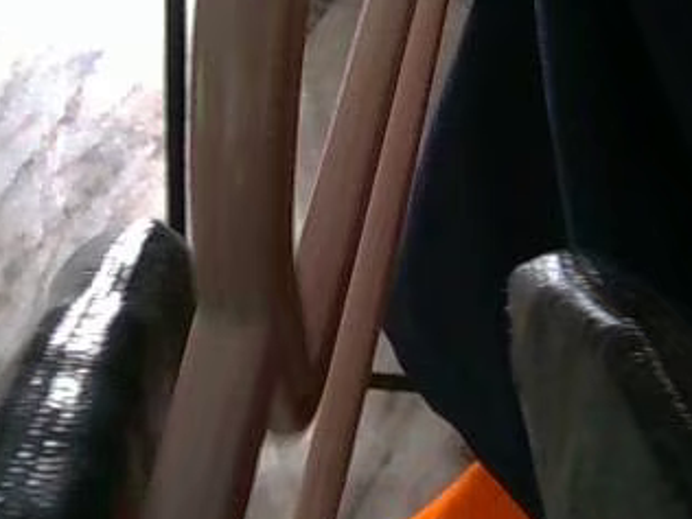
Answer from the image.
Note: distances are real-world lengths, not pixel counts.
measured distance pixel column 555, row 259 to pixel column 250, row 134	37 mm
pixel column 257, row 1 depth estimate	78 mm
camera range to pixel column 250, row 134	80 mm
